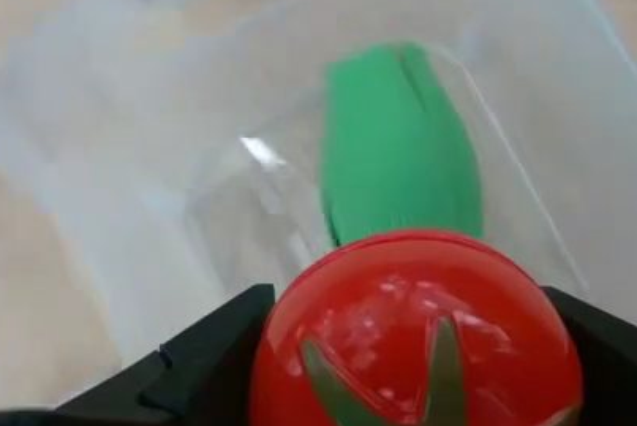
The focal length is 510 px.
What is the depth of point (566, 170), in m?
0.177
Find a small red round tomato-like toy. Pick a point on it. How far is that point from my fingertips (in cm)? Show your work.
Where the fingertips would meet: at (413, 314), depth ≈ 11.0 cm
Small red round tomato-like toy: at (416, 393), depth ≈ 6.6 cm
Ahead = object depth - fingertip depth = 6.6 - 11.0 = -4.4 cm
Right of the fingertips ≈ -0.4 cm
Down from the fingertips ≈ 0.3 cm
Straight-line distance = sqrt(ahead^2 + right^2 + down^2) = sqrt((-4.4)^2 + (-0.4)^2 + 0.3^2) = 4.4 cm
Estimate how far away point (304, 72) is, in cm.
19.7
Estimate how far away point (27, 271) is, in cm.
20.4
